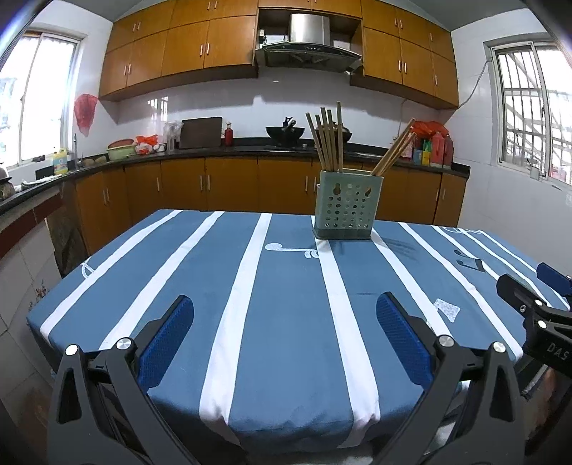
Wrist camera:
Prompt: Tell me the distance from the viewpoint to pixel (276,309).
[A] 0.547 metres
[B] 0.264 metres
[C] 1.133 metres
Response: B

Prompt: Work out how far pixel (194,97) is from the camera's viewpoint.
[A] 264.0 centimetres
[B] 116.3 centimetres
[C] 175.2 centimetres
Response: C

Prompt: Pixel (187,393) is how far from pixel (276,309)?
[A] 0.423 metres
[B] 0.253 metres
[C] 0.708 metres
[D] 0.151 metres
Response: D

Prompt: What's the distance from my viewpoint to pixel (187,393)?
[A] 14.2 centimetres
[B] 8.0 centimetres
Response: A

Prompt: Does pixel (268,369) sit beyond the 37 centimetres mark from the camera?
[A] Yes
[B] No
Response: B

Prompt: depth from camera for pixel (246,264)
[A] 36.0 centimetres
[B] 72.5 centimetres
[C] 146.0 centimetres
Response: A

